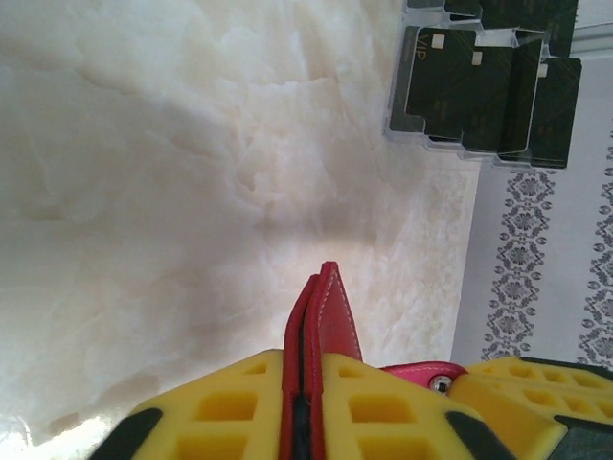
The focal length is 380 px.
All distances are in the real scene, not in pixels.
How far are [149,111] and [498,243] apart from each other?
0.658 m

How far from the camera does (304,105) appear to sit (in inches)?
8.13

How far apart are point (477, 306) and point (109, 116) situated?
26.60 inches

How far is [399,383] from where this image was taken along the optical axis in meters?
0.074

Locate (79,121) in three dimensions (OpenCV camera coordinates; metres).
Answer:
(-0.068, -0.034, 0.115)

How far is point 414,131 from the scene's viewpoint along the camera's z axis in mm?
289

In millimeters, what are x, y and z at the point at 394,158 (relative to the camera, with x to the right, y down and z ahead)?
(79, -63, 318)

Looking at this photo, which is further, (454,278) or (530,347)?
(530,347)

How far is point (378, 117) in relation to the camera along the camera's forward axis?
284 millimetres

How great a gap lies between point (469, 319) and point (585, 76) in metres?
0.449

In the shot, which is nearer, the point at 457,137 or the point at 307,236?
the point at 307,236

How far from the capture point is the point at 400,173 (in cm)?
33.5

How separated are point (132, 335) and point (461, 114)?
0.272 meters

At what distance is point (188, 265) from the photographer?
6.11 inches

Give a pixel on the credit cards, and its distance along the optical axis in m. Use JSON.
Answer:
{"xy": [479, 80], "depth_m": 0.289}

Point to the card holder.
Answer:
(325, 310)

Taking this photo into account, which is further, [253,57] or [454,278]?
[454,278]

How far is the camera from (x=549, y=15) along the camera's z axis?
31.1 centimetres

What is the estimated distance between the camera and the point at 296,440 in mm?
65
